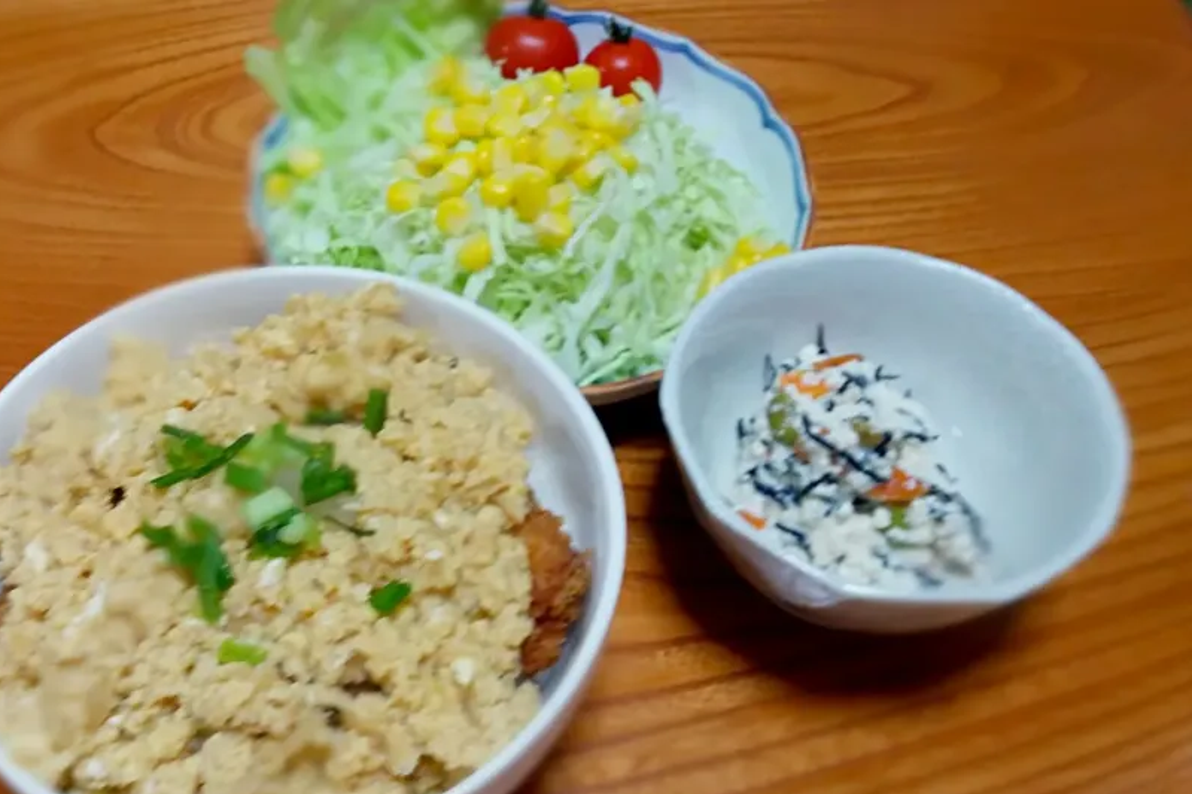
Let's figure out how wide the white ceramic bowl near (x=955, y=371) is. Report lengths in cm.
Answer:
11.7
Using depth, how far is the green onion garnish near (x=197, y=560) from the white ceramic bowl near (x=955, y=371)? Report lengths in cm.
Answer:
20.6
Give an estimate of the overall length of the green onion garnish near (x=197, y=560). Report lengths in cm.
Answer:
2.4
